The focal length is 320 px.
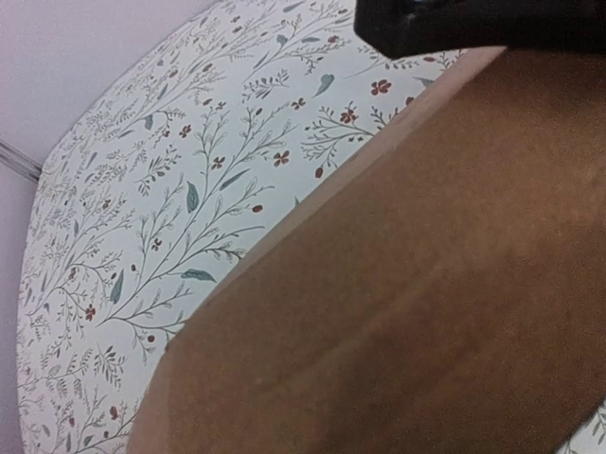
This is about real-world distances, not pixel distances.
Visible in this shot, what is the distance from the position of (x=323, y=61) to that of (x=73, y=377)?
1.273ft

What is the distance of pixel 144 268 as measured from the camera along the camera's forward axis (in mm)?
252

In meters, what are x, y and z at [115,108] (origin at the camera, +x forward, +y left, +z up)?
(0.441, 0.297, 0.184)

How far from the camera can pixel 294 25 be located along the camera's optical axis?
1.037ft

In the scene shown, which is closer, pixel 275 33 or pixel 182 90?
pixel 275 33

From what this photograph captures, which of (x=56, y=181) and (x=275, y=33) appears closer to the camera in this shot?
(x=275, y=33)

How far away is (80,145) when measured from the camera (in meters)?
0.459

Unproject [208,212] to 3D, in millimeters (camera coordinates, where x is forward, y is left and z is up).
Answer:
(244, 71, 8)

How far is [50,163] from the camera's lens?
51.5 centimetres

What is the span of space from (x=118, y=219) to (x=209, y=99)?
6.22 inches

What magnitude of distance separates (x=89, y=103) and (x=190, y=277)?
53.1 cm

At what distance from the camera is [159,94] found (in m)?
0.382

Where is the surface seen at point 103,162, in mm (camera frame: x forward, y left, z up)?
(376, 265, 81)

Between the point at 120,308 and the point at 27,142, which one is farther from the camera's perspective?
the point at 27,142

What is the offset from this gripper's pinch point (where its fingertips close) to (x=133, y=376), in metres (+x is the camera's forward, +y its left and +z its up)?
(0.118, 0.132, -0.069)

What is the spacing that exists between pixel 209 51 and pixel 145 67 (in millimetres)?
176

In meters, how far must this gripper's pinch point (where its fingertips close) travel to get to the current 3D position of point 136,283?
0.209

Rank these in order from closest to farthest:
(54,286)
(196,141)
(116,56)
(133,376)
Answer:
1. (133,376)
2. (196,141)
3. (54,286)
4. (116,56)

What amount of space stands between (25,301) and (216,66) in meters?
0.435

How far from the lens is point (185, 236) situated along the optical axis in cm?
24.5

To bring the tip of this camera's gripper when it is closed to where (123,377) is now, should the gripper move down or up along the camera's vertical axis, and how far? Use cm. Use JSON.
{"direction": "down", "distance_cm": 7.4}

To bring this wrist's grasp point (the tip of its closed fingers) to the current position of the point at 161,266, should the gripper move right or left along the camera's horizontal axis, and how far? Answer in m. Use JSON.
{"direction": "left", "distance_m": 0.112}

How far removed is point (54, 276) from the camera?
0.328 m

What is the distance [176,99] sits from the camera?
351 millimetres

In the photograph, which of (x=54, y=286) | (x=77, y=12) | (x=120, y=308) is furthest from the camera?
(x=77, y=12)

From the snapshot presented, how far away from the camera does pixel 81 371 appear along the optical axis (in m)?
0.239

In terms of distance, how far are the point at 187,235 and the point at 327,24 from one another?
250mm
